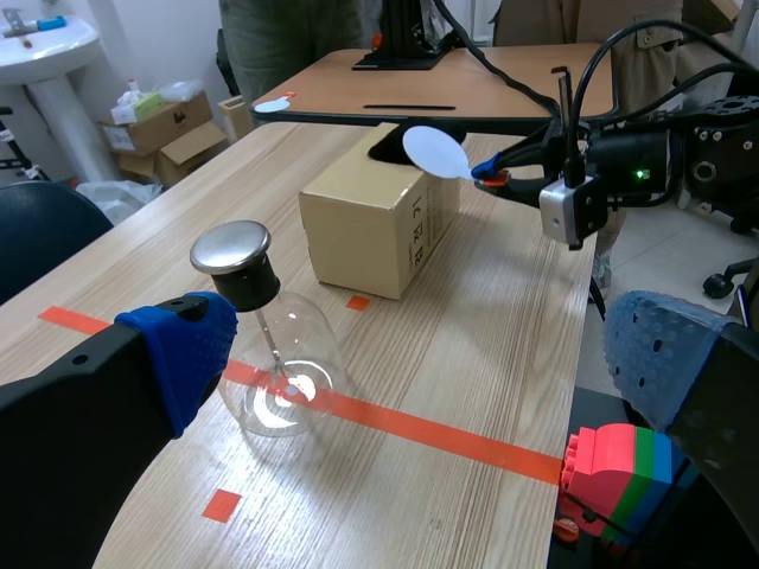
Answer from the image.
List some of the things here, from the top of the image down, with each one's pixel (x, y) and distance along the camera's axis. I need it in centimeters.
black monitor stand: [404, 45], 104.7 cm
white sink: [40, 56], 183.7 cm
white plastic bag: [179, 91], 217.0 cm
cardboard box: [237, 120], 199.0 cm
cardboard box: [172, 121], 213.4 cm
cardboard box: [182, 157], 210.4 cm
brown cardboard carton: [139, 168], 218.1 cm
white plastic bag: [119, 200], 197.0 cm
dark chair: [43, 224], 59.5 cm
cardboard box: [370, 225], 41.0 cm
clear glass jar: [291, 350], 32.1 cm
colorful toy block: [622, 473], 26.2 cm

